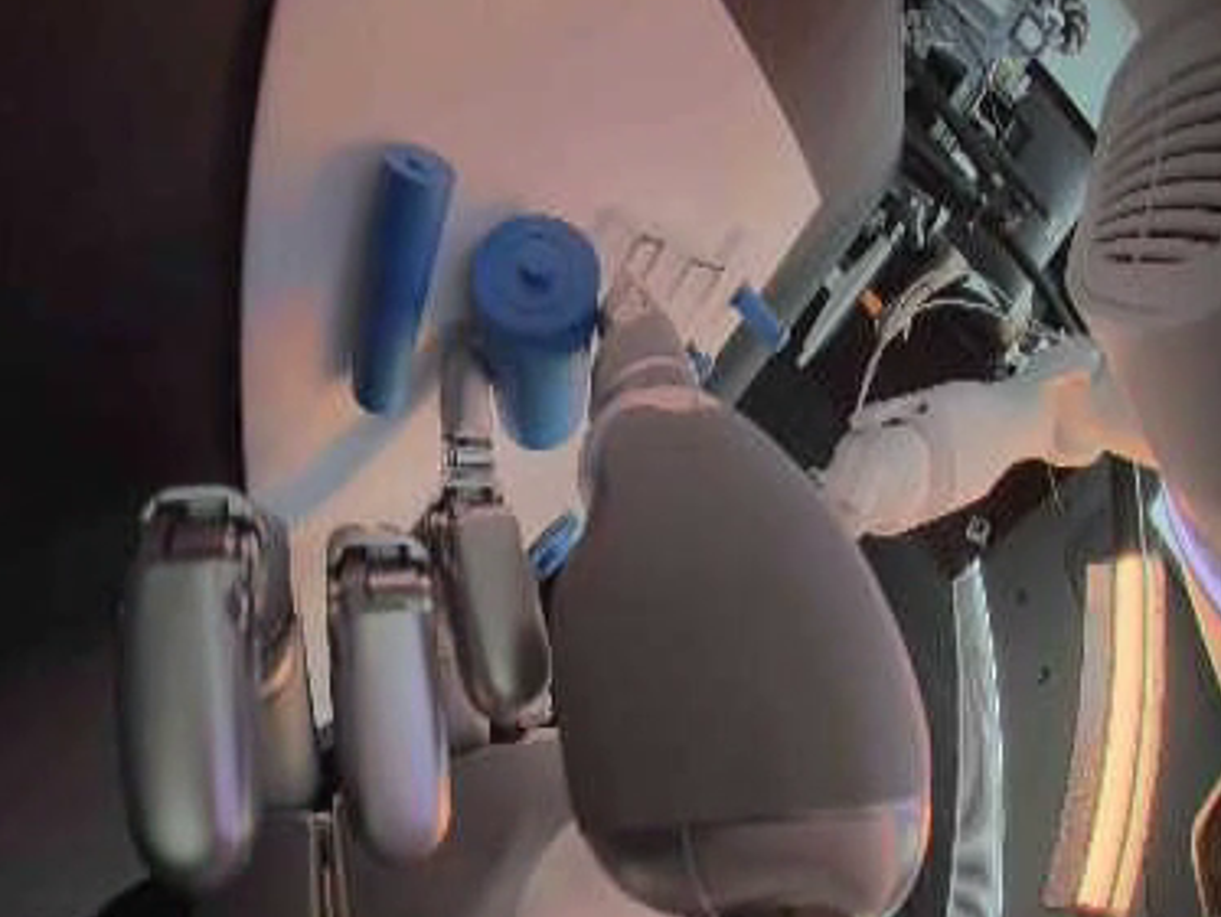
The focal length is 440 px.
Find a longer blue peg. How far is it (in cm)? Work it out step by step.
Location: (399, 279)
Opposite edges: (369, 413), (420, 147)
Size in pixels = √((420 - 369)² + (413 - 147)²) = 271 px
Real size ≈ 5.0 cm
Distance from the camera = focal length · real size / size in pixels = 440 · 5.0 / 271 = 8.1 cm
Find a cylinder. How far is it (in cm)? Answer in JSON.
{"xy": [533, 324], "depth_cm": 11.2}
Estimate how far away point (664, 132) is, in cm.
12.9
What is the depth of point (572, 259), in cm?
11.8
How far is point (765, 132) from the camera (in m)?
0.171
